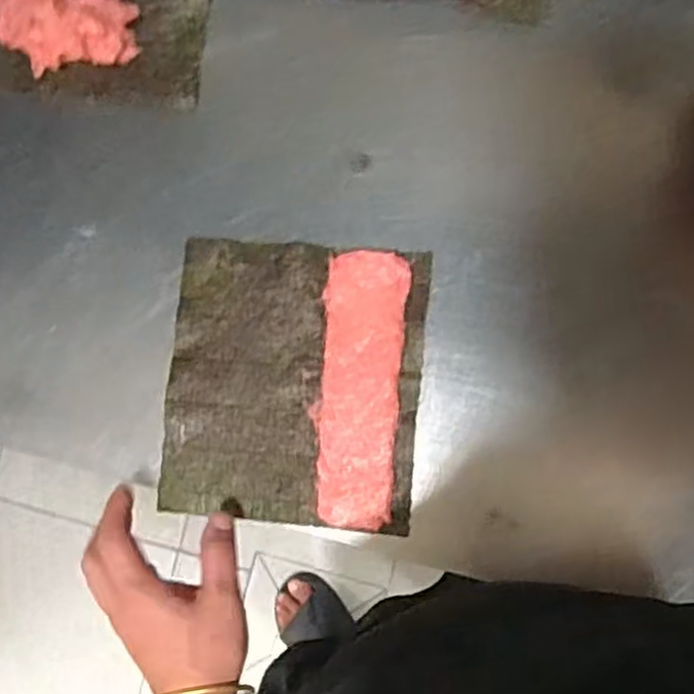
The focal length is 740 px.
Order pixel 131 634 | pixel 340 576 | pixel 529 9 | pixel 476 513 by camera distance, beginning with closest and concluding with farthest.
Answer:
pixel 131 634 → pixel 476 513 → pixel 529 9 → pixel 340 576

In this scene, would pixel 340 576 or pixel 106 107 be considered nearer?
pixel 106 107

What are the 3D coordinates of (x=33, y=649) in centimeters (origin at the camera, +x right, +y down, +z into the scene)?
(-60.1, 58.5, 137.4)

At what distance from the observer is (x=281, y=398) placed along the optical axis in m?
0.544

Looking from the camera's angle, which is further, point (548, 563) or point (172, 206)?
point (172, 206)

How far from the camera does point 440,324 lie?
0.541 m

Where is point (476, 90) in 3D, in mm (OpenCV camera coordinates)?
(93, -177, 563)

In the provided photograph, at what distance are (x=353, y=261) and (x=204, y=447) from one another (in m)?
0.172

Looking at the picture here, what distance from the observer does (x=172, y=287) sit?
1.892 ft

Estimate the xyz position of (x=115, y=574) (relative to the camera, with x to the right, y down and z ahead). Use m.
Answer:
(-0.149, 0.149, 0.468)

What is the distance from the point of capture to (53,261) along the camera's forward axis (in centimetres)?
59.4

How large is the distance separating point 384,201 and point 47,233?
0.851ft

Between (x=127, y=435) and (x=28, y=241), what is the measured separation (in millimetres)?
171

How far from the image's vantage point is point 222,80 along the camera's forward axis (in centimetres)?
60.0

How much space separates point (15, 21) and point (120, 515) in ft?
1.235

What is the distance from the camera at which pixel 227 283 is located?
1.860 feet

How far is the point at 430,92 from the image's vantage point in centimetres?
56.9

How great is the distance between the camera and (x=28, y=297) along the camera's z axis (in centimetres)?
59.4

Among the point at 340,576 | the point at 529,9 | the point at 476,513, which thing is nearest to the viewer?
the point at 476,513

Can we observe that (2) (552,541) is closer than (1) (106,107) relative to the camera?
Yes

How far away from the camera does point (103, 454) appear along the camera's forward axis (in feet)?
1.825

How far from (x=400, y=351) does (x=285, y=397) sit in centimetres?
9.0
